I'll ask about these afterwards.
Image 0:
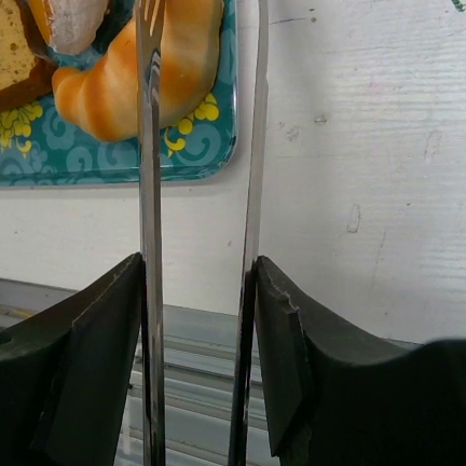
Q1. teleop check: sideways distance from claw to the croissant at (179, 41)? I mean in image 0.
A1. 1.2 cm to the left

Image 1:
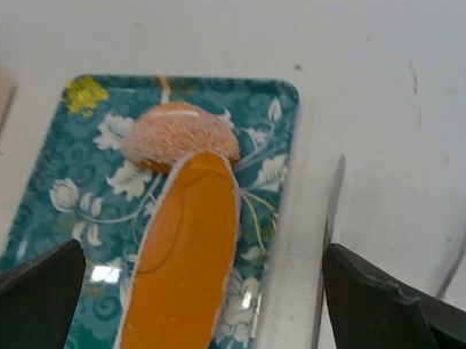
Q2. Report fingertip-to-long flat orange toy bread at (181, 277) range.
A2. about 19.9 cm

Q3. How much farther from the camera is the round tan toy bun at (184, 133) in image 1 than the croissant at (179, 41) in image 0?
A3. 19.2 cm

